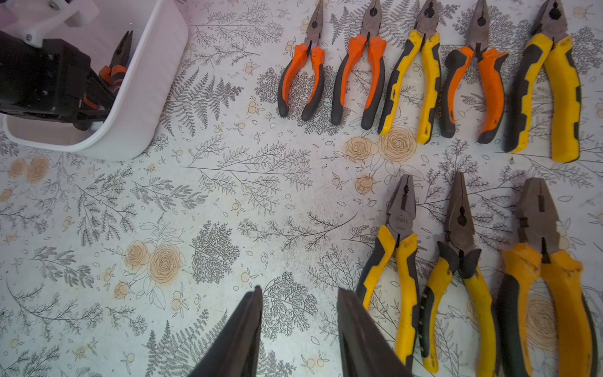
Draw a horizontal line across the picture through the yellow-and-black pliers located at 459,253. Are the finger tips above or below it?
below

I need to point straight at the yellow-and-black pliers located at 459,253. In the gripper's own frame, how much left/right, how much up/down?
14.6 centimetres right / 4.9 centimetres down

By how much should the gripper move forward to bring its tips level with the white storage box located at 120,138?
17.3 centimetres

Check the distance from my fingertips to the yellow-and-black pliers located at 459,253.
17.6 centimetres

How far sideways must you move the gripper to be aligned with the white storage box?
20.2 centimetres left

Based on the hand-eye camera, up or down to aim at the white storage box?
up

